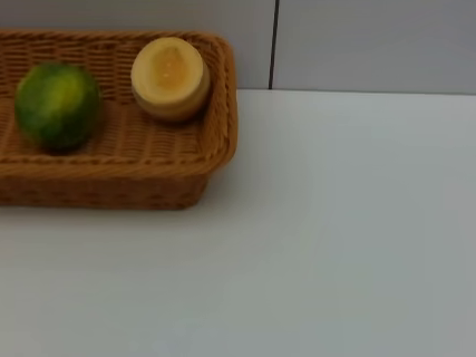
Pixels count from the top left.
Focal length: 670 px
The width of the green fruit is 6.9 cm.
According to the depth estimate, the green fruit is 53.6 cm from the camera.
